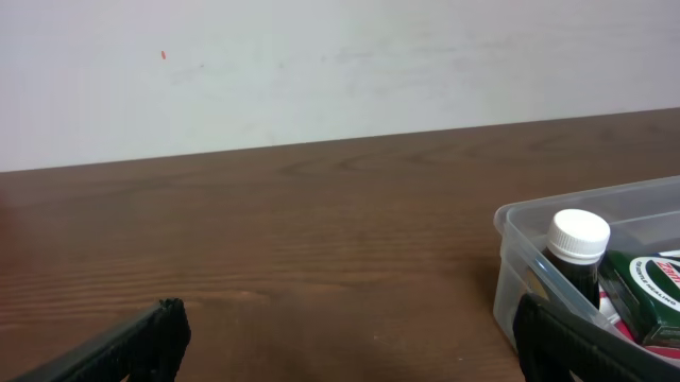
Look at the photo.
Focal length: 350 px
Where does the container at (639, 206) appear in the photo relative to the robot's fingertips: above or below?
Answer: The container at (639, 206) appears above the robot's fingertips in the photo.
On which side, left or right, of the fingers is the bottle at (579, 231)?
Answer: Right, no doubt.
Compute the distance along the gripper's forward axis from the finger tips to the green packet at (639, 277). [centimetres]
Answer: Roughly 11.4 cm ahead of the tips.
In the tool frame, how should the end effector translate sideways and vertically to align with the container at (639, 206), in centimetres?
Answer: To line the gripper up with the container at (639, 206) in its own frame, it should move 23.8 cm to the right and 5.9 cm down.
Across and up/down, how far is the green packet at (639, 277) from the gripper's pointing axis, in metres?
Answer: Go 0.204 m to the right and 0.084 m down.
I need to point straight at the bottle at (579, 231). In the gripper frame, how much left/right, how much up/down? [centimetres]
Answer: The alignment correction needed for the bottle at (579, 231) in the end effector's frame is 13.9 cm to the right and 3.7 cm down.
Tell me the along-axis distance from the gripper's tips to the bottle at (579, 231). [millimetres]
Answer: 99 mm from the fingertips.
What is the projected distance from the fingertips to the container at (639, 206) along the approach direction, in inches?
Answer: About 6.7 in, forward only.
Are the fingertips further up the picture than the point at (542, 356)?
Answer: Yes.
